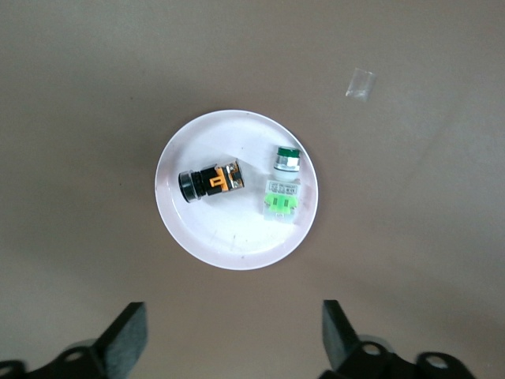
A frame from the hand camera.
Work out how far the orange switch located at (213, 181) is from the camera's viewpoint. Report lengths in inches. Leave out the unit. 12.7
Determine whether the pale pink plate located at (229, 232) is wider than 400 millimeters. no
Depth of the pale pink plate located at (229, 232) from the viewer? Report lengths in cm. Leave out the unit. 37.5
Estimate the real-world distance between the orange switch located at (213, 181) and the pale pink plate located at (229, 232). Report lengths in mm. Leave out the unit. 80
